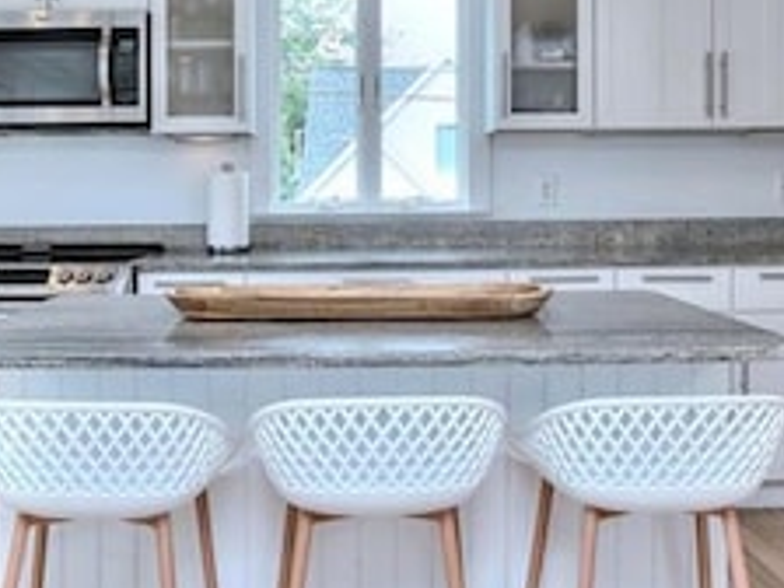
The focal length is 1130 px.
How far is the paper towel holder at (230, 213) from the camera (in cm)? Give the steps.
Endpoints: (228, 161), (227, 254)
Physical size ≈ 36.3 cm
Size in pixels = √((228 - 227)² + (254 - 161)²) = 93 px
Depth = focal length × physical size / size in pixels = 1130 × 36.3 / 93 = 441.1 cm
